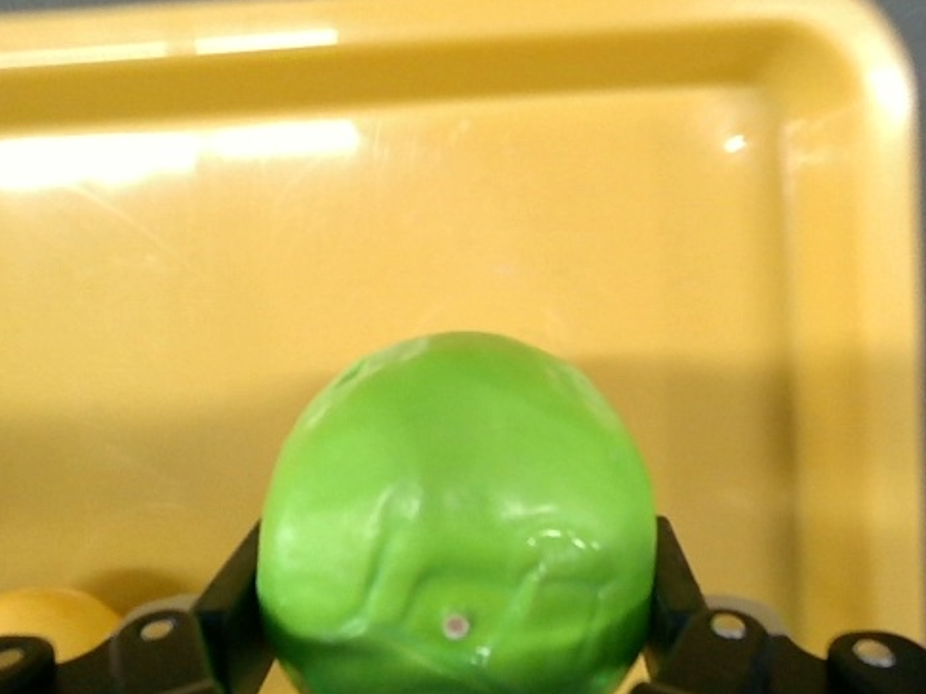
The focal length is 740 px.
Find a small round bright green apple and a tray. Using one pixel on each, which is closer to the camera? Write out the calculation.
Small round bright green apple: pixel (460, 536), depth ≈ 11.6 cm
Tray: pixel (162, 212), depth ≈ 22.3 cm
Compare the depths: 11.6 < 22.3
Closer to the camera: small round bright green apple
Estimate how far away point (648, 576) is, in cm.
12.8
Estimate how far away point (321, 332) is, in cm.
22.4
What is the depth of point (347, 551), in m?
0.116
